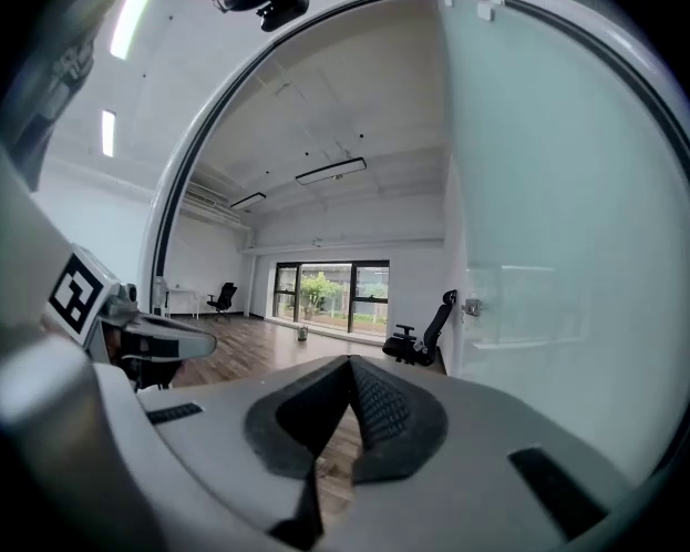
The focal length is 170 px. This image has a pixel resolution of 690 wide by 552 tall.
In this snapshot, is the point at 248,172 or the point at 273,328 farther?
the point at 273,328

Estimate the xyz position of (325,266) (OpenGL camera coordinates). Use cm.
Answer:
(-55.6, 26.3, -459.1)

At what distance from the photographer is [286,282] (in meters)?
5.181

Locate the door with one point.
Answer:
(567, 272)

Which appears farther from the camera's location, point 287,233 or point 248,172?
point 287,233

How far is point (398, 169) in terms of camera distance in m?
2.795

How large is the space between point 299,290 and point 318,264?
3.315ft

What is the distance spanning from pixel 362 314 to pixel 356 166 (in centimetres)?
311.2

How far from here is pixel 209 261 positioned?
434.2 cm

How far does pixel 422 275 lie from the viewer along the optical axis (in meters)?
3.076

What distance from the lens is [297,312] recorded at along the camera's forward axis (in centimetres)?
481.1

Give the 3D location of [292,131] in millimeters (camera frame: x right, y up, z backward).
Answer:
(-876, 2420, -2191)

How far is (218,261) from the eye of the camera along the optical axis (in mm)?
4611

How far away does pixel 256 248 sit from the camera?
4.769m

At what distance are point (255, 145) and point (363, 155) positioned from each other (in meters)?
2.072

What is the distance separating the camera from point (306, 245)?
3.909 meters

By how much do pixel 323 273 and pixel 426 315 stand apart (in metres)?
2.834

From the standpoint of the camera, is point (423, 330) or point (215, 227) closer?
point (423, 330)
